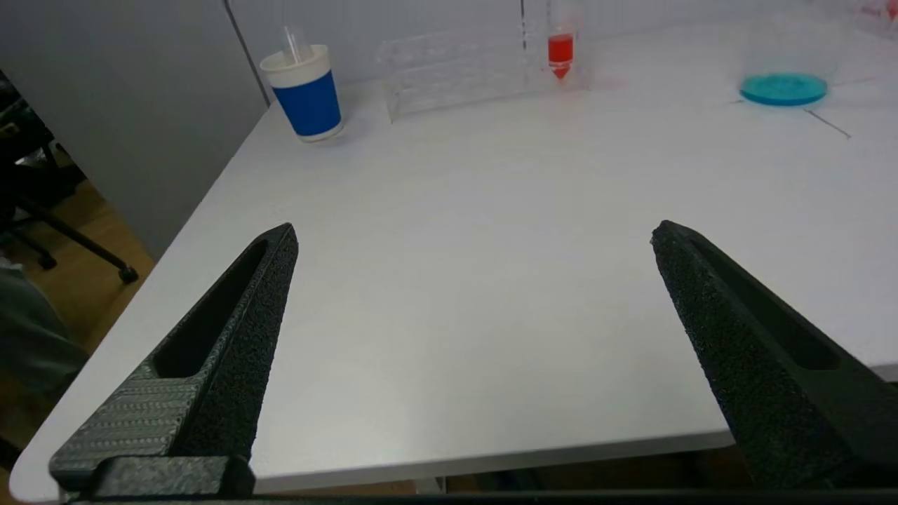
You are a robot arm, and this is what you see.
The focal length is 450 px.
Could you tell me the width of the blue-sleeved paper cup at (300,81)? 6.6cm
